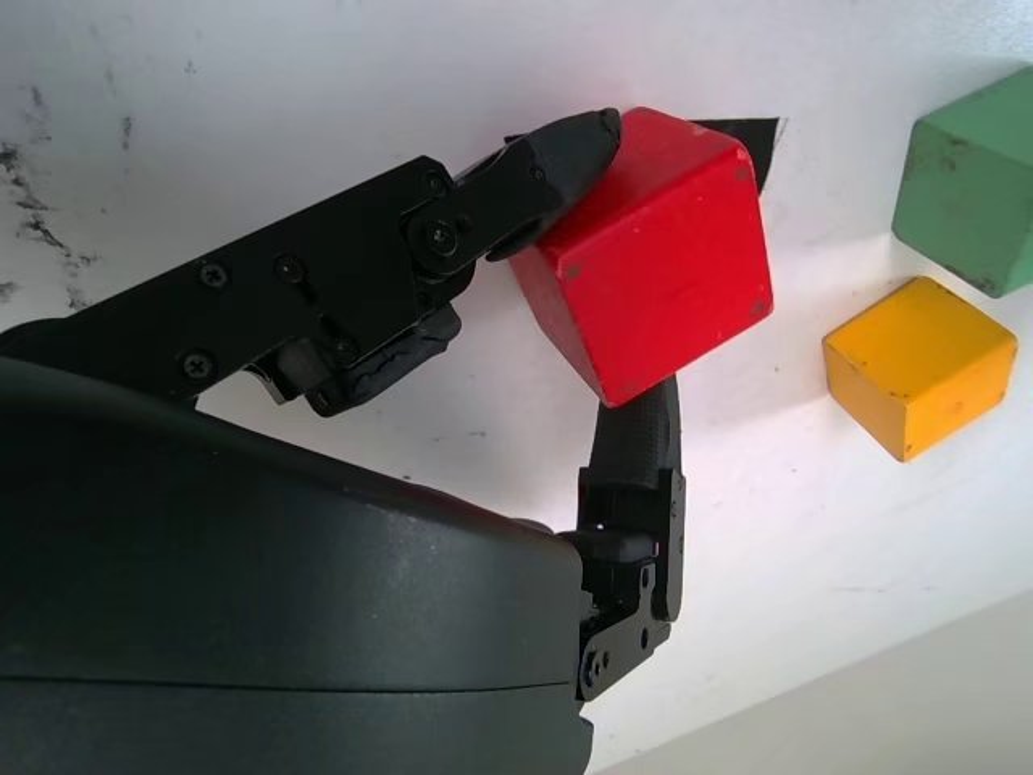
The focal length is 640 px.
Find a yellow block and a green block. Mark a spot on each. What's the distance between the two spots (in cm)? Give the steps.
Yellow block: at (920, 364), depth ≈ 24.5 cm
Green block: at (962, 213), depth ≈ 20.9 cm
Difference across the image ≈ 4.9 cm
Depth difference = 24.5 - 20.9 = 3.6 cm
Straight-line distance = √(difference across the image² + depth difference²) = √(4.9² + 3.6²) = 6.1 cm
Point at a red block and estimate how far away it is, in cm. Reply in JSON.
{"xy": [651, 275], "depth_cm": 12.5}
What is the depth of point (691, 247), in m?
0.12
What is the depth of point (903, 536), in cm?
49.2
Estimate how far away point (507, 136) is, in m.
0.16
